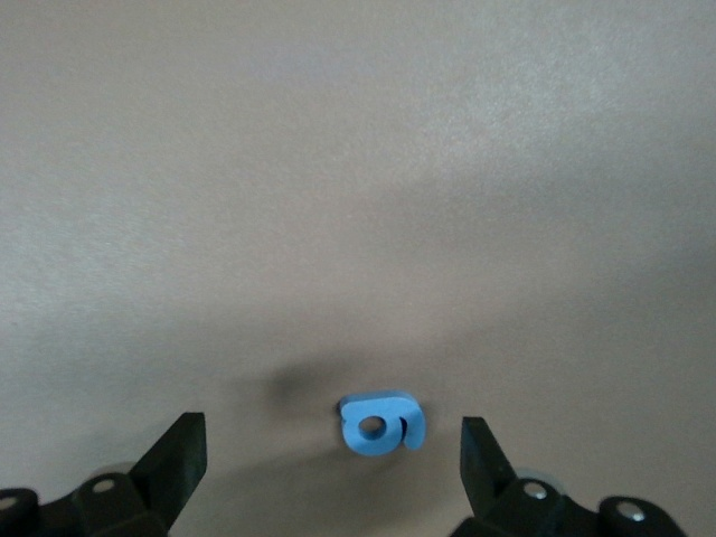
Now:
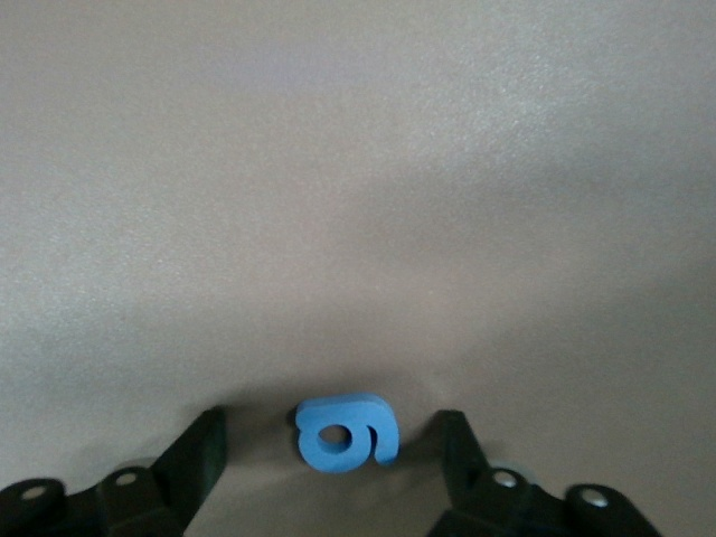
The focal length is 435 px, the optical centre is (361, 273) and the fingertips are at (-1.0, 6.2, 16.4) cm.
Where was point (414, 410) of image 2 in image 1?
[434, 396]
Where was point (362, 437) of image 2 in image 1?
[395, 426]
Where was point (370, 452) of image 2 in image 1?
[401, 438]
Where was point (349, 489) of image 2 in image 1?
[381, 469]
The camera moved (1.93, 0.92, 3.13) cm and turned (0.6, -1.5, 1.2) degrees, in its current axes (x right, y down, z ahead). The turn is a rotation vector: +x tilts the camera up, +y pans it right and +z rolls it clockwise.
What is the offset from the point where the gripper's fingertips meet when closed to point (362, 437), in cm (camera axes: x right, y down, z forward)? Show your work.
Match in image 1: (395, 426)
Lens distortion: small
With the camera's turn undone = (395, 426) rotated by (-0.6, 1.5, -1.2) degrees = (410, 431)
Parallax in x = 410 - 362 = 48 px
Pixels from centre = 410 - 361 = 49 px
Depth = (focal length * move right - pixels from centre * move ahead) / parallax = (435 * 1.93 - 49 * 3.13) / 48 = (839.55 - 153.37) / 48 = 686.18 / 48 = 14.3 cm
Right of the camera = (x - centre x) * depth / focal length = (362 - 361) * 14.3 / 435 = 0.0 cm
Down from the camera = (y - centre y) * depth / focal length = (437 - 273) * 14.3 / 435 = 5.4 cm
From the fingertips = (right, down, depth) - fingertips = (0.0, 5.4, 14.3) - (-1.0, 6.2, 16.4) = (1.0, -0.8, -2.1) cm
Would the fingertips close on that exact spot? yes
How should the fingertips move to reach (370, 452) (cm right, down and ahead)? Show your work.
Match in image 1: (401, 438)
Lens distortion: small
With the camera's turn undone = (401, 438) rotated by (-0.6, 1.5, -1.2) degrees = (416, 443)
Parallax in x = 416 - 370 = 46 px
Pixels from centre = 416 - 361 = 55 px
Depth = (focal length * move right - pixels from centre * move ahead) / parallax = (435 * 1.93 - 55 * 3.13) / 46 = (839.55 - 172.15) / 46 = 667.4 / 46 = 14.5 cm
Right of the camera = (x - centre x) * depth / focal length = (370 - 361) * 14.5 / 435 = 0.3 cm
Down from the camera = (y - centre y) * depth / focal length = (452 - 273) * 14.5 / 435 = 6.0 cm
From the fingertips = (right, down, depth) - fingertips = (0.3, 6.0, 14.5) - (-1.0, 6.2, 16.4) = (1.3, -0.2, -1.9) cm
Would the fingertips close on that exact spot? yes
